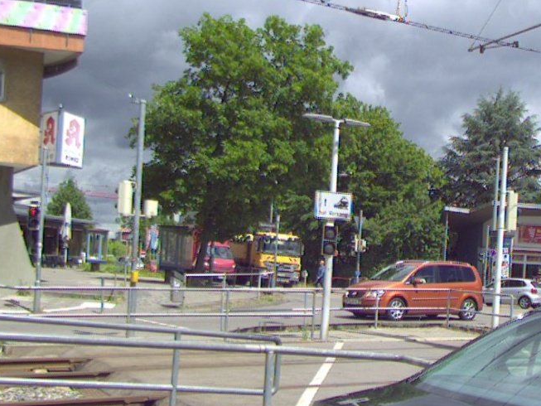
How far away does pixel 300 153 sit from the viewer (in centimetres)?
3249

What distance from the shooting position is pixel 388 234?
60.9 metres

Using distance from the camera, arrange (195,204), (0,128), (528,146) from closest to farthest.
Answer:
1. (0,128)
2. (195,204)
3. (528,146)

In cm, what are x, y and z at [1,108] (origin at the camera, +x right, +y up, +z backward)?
(-793, 262, -2516)

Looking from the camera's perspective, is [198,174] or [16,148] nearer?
[16,148]

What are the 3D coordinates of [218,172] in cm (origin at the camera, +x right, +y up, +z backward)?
(-190, 105, -3097)

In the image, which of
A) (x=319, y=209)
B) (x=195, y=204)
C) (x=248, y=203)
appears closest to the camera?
(x=319, y=209)

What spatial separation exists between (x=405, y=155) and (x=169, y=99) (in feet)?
125

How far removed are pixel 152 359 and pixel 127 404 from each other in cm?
259

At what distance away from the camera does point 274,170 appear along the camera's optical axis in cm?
3176

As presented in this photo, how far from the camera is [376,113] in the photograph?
66.9 meters

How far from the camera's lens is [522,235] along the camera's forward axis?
59.1m

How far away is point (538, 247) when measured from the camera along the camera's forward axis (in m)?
58.8

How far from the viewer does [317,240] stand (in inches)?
2748

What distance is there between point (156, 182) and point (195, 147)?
8.08ft

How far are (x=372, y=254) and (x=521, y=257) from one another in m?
11.1

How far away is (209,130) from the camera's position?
32824 mm

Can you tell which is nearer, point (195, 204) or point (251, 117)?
point (251, 117)

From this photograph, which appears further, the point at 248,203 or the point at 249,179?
the point at 248,203

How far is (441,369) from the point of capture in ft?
11.7

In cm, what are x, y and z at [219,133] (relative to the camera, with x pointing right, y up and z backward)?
(-191, 254, -3219)

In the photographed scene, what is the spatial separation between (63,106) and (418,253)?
39609 millimetres

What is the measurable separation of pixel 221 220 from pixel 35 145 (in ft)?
32.9
